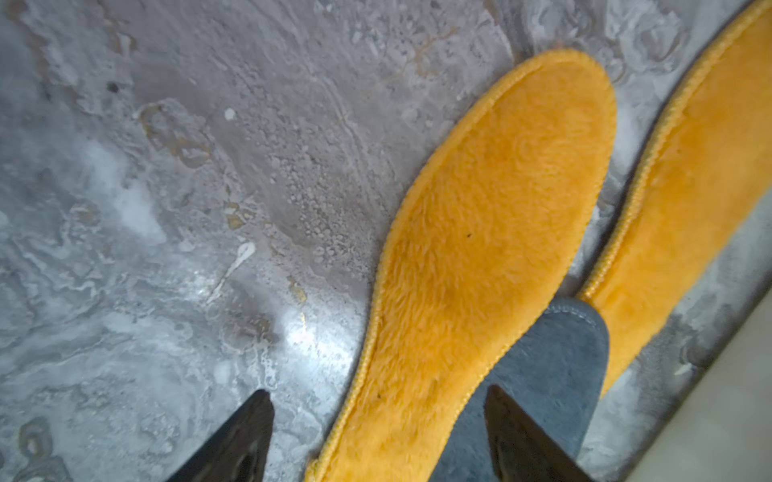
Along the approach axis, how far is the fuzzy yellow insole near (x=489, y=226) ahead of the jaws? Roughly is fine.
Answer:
4 centimeters or so.
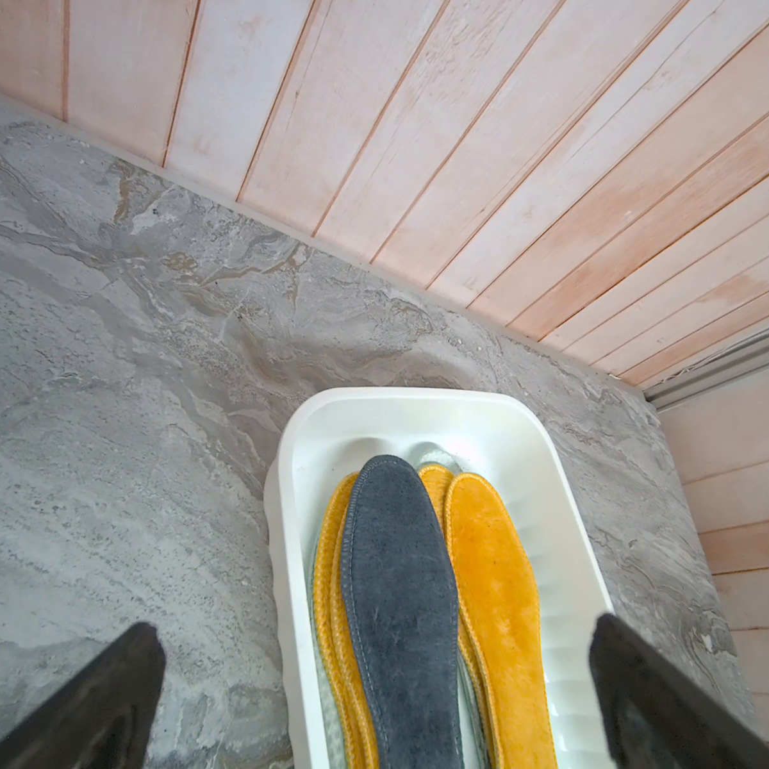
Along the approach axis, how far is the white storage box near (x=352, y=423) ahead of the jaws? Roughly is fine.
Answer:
19 centimeters or so.
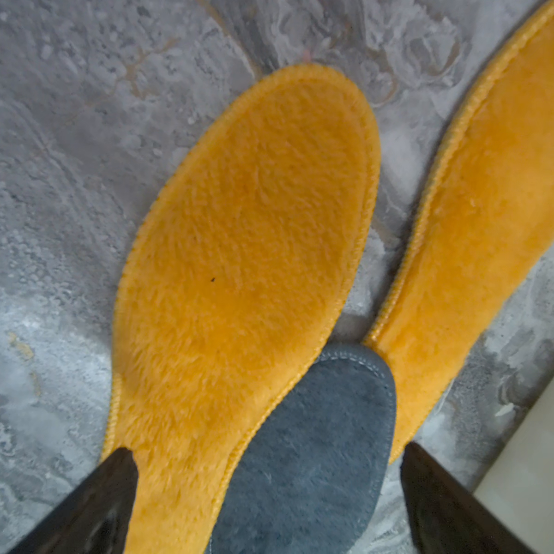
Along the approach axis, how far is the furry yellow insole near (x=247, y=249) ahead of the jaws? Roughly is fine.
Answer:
4 centimeters or so.
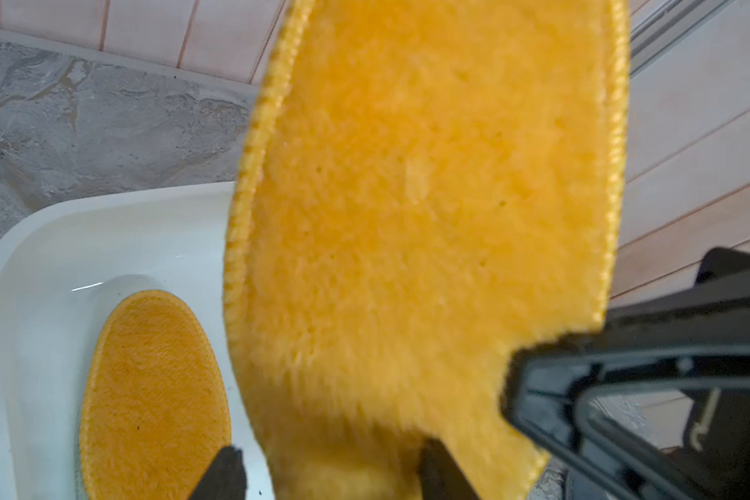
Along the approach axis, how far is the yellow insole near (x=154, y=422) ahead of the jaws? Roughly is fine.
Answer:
10 centimeters or so.
